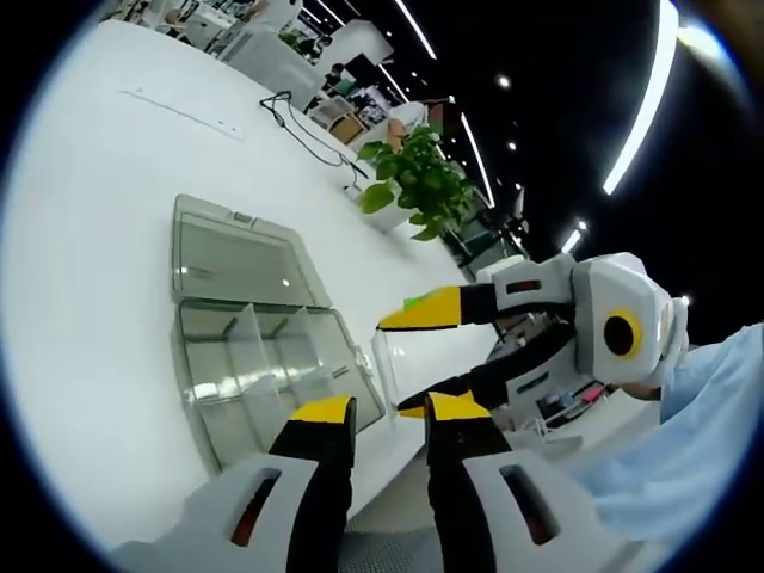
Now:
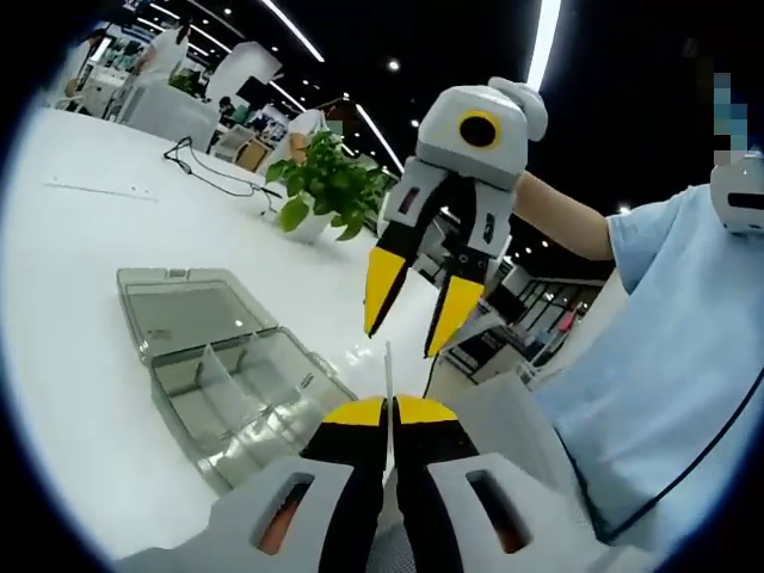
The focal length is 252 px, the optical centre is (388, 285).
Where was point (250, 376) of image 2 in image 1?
[282, 347]
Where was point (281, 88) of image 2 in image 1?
[388, 74]
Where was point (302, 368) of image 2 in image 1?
[340, 357]
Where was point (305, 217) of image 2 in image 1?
[387, 205]
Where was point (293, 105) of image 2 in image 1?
[397, 93]
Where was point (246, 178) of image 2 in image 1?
[337, 148]
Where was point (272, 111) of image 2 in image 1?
[375, 93]
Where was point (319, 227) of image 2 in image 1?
[398, 219]
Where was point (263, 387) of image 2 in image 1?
[292, 362]
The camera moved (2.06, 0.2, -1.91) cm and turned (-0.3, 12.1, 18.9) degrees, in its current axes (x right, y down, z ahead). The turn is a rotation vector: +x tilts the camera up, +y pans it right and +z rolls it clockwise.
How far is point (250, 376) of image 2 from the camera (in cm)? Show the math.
In image 1: (282, 347)
Lens distortion: too large to triangulate
Depth ≈ 21.4 cm
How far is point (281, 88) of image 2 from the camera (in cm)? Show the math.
In image 1: (388, 74)
Lens distortion: too large to triangulate
Depth ≈ 386.6 cm
